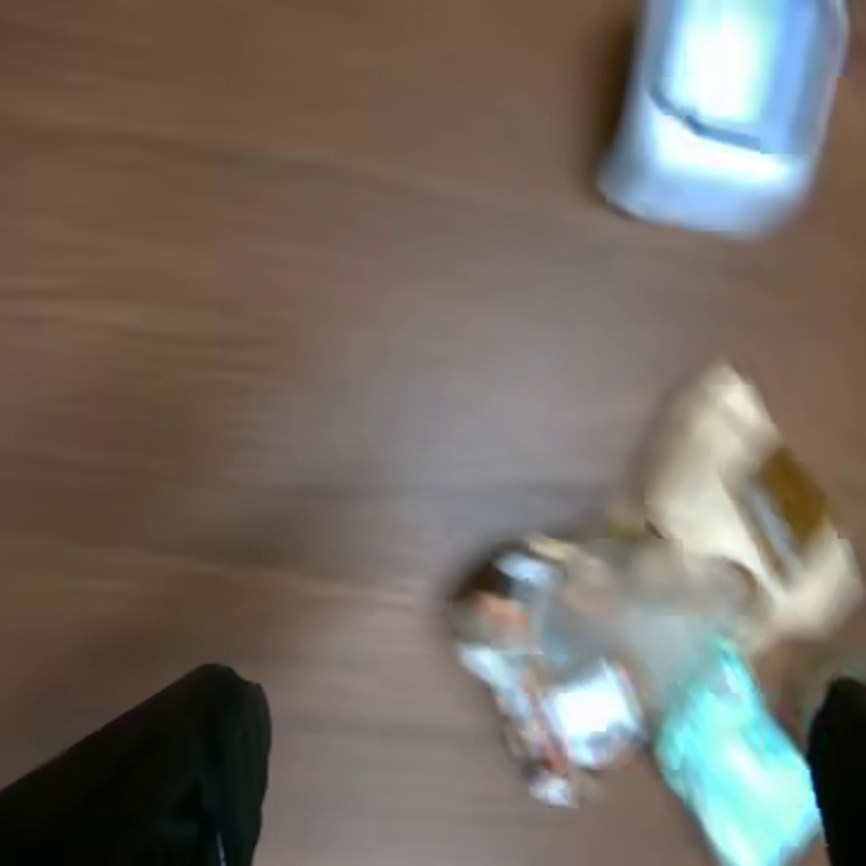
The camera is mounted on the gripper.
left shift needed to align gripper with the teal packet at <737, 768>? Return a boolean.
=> false
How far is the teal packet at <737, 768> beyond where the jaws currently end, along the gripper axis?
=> Estimated 23.0 cm.
